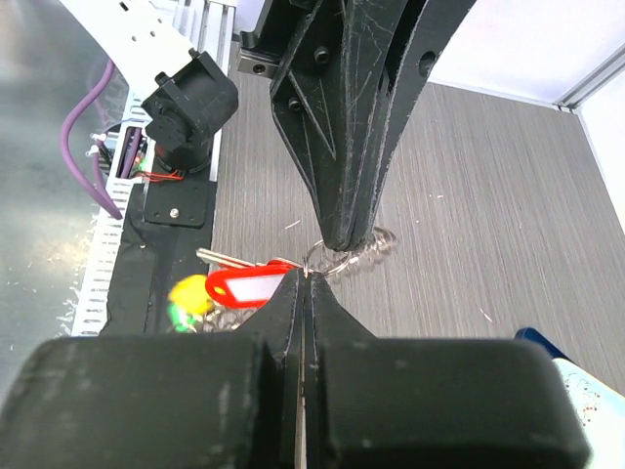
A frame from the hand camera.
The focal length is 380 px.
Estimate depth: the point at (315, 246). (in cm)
47.5 centimeters
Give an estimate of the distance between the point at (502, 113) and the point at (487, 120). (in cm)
4.5 centimeters
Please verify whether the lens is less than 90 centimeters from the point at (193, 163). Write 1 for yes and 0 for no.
1
